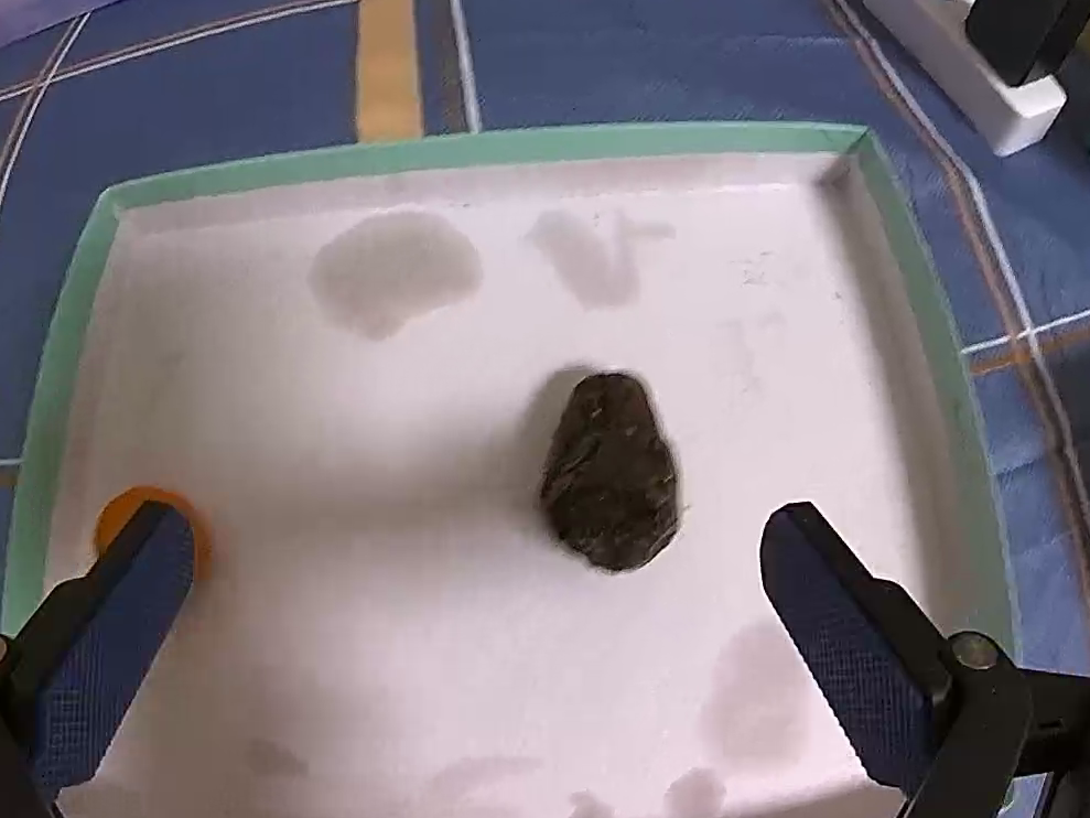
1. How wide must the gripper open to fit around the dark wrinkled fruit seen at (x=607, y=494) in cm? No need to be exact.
approximately 3 cm
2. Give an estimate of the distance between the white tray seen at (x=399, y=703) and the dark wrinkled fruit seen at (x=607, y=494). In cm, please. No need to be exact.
approximately 8 cm
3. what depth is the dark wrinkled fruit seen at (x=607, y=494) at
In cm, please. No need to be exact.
approximately 16 cm
